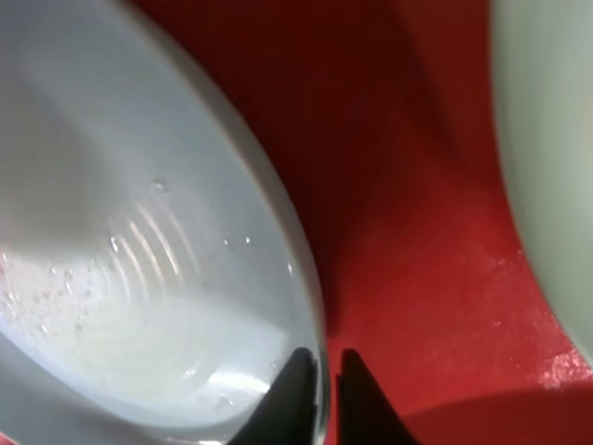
- the spot at pixel 261,62 depth value (inches): 3.3
- depth reading for the spot at pixel 572,365 (inches): 3.4
- more distant: the spot at pixel 487,30 or the spot at pixel 269,167: spot at pixel 269,167
- distance from camera to the spot at pixel 368,161 (inches): 3.3
- depth reading for the spot at pixel 470,177 (inches): 3.1
- range to the spot at pixel 89,141 (inches): 4.1
